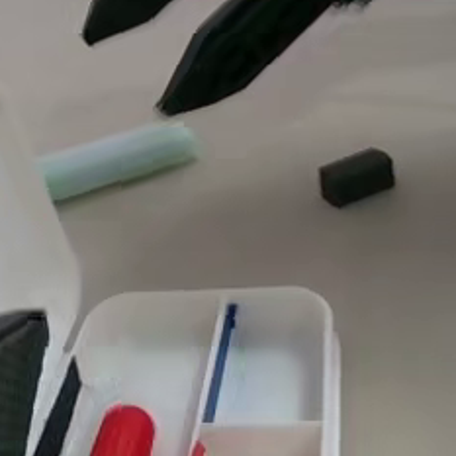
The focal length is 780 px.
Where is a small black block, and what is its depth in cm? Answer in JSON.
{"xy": [361, 175], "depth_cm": 32.3}
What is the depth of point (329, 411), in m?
0.23
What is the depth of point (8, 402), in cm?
8.9
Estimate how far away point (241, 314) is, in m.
0.28
